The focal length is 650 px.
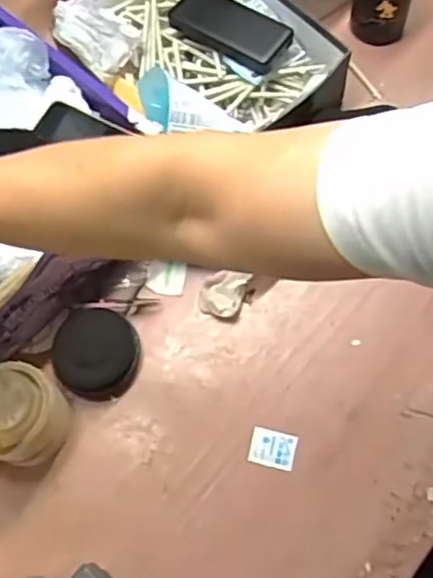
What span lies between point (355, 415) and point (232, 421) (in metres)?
0.130

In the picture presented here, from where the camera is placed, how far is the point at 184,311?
752mm

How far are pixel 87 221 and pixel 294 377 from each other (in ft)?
1.230

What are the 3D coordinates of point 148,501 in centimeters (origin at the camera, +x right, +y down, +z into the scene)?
(-6.8, 21.3, 68.4)

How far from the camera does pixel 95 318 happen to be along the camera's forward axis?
70.9cm

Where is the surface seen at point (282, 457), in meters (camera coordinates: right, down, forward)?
(0.068, 0.171, 0.685)

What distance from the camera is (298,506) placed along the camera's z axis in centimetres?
67.0

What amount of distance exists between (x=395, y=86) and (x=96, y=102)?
1.310 feet

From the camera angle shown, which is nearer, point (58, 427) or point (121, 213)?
point (121, 213)

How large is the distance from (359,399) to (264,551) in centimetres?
17.6

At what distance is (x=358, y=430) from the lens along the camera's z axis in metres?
0.687

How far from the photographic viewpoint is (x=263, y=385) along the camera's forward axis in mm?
706

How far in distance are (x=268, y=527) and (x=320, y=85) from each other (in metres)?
0.484

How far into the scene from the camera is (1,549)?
682 mm

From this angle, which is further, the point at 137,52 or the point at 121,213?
the point at 137,52

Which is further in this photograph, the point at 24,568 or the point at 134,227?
the point at 24,568

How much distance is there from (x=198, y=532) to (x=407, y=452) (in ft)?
0.736

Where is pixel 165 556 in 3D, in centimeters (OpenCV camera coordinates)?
(-4.8, 25.7, 66.2)

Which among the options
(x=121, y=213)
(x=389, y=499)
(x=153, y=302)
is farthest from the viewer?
(x=153, y=302)

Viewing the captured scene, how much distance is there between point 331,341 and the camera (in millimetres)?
718

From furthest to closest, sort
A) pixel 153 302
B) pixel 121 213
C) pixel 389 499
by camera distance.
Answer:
pixel 153 302
pixel 389 499
pixel 121 213

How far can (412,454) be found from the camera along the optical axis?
0.672m

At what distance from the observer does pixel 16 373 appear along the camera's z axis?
0.645 metres
